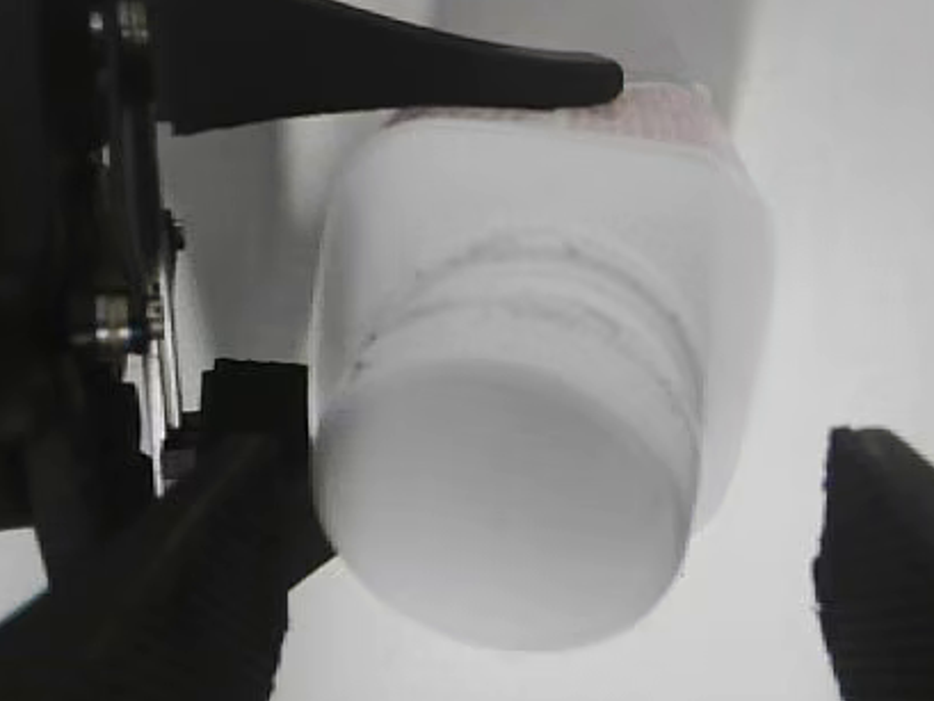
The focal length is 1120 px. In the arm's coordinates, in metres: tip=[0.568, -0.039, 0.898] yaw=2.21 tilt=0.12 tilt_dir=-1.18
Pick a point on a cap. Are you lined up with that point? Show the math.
Cap: at (505, 505)
Where the gripper would land: (556, 515)
Offset right in the image ~ -0.005 m
Offset up in the image ~ 0.005 m
Image right, in the arm's axes = (cos(yaw), sin(yaw)) = (cos(2.21), sin(2.21)) = (-0.597, 0.803)
Image up, in the arm's axes = (-sin(yaw), cos(yaw)) = (-0.803, -0.597)
Move = offset right * image right + offset up * image up = -0.005 * (-0.597, 0.803) + 0.005 * (-0.803, -0.597) = (-0.001, -0.007) m
Target = tip + move = (0.568, -0.039) + (-0.001, -0.007) = (0.567, -0.046) m
Distance to move = sqrt((-0.001)**2 + (-0.007)**2) = 0.007 m
Lined up (within 0.02 m)? 0.007 < 0.02, so yes
